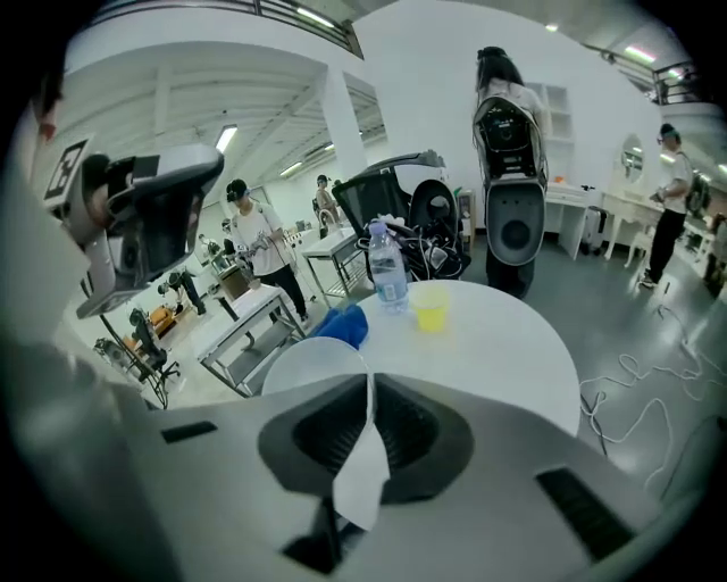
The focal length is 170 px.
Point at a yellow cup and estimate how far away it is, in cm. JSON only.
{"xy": [429, 307], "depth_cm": 26.4}
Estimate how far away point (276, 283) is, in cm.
168.8
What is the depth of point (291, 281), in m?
1.76
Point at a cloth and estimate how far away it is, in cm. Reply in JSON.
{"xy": [343, 325], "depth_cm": 31.5}
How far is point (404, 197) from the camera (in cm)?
106.2
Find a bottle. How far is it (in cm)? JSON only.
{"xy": [389, 267], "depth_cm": 32.0}
